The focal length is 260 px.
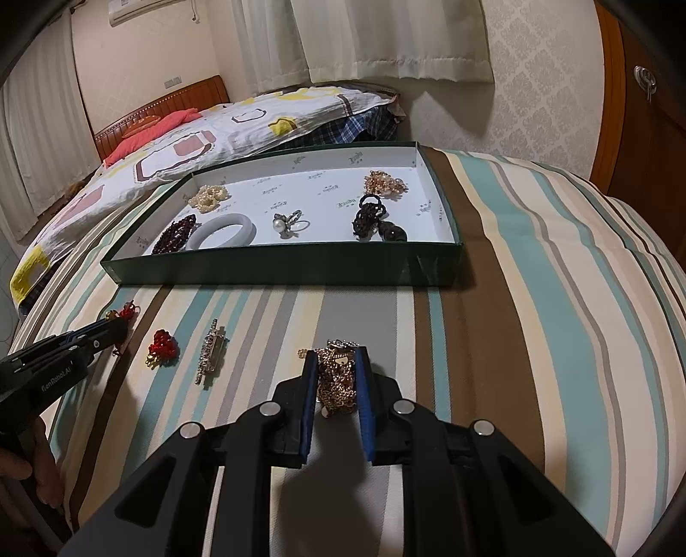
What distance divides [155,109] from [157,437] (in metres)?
2.80

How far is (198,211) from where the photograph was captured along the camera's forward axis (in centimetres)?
29.1

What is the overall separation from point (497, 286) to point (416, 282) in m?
0.06

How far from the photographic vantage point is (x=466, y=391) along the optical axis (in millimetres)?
111

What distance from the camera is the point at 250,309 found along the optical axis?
0.552 feet

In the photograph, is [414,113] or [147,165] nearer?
[147,165]

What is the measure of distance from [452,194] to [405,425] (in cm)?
23.5

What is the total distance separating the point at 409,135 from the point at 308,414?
105.4cm

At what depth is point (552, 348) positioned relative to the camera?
4.41 inches

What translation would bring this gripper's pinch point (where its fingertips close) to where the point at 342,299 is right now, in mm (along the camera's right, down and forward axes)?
(4, -33, 34)

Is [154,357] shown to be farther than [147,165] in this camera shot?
No

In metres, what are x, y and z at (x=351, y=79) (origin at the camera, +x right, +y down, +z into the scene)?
(0.064, -0.805, 0.739)

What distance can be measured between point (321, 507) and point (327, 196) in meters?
0.26

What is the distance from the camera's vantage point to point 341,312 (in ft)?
0.51

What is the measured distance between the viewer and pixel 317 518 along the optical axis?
8.1cm

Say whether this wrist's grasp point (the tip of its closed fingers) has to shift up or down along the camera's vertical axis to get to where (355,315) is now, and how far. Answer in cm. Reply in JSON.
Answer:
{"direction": "up", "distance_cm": 2.3}

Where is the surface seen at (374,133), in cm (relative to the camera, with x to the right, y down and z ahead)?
(14.0, -55.3, 77.8)

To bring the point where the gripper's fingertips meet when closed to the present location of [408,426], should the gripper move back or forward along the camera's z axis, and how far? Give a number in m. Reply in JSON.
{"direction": "back", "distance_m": 0.063}

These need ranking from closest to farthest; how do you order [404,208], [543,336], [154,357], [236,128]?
[543,336] < [154,357] < [404,208] < [236,128]

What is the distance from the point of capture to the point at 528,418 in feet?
0.30

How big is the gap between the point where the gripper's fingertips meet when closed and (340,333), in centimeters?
2.2

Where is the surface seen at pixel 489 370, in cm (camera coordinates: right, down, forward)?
(8.0, 4.0, 11.5)

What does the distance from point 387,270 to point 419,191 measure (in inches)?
5.47

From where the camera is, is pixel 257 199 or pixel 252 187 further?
pixel 252 187

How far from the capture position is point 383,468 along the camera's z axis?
94 millimetres

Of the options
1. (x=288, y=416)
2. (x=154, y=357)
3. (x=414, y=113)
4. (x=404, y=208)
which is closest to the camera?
(x=288, y=416)

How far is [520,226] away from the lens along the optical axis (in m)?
0.19
